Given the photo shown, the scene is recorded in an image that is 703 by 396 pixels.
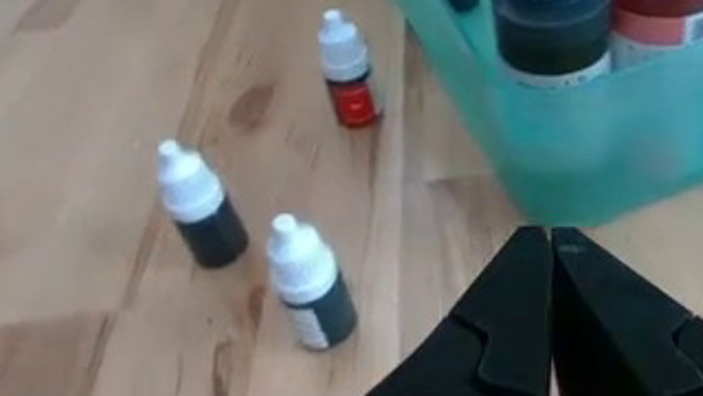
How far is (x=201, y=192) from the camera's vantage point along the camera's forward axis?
0.238 meters

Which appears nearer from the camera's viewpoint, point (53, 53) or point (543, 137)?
point (543, 137)

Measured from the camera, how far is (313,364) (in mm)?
223

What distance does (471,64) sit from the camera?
213mm

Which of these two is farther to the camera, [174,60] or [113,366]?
[174,60]

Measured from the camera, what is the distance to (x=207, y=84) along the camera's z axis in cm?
33.9

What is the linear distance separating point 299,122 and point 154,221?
67 millimetres

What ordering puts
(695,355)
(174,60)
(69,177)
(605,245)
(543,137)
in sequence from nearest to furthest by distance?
(695,355), (543,137), (605,245), (69,177), (174,60)

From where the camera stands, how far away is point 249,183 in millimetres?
286

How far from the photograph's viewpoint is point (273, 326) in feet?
0.776

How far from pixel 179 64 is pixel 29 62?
0.270 ft

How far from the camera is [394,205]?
259mm

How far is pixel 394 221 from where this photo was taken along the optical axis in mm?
254

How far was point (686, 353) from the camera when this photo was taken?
0.207 ft

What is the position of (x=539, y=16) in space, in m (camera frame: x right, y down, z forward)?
(0.051, -0.049, 0.185)

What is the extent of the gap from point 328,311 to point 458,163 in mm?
83

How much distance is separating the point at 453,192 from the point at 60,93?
20.3cm

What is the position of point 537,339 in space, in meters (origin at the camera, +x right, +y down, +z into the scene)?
(0.018, 0.014, 0.069)

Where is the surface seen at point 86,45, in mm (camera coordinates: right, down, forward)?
(-131, -78, 386)

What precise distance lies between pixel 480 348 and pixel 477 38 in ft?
0.872

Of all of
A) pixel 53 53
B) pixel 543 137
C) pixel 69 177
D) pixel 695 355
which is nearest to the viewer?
pixel 695 355

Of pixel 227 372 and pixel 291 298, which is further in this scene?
pixel 227 372

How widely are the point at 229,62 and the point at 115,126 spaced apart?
57 millimetres
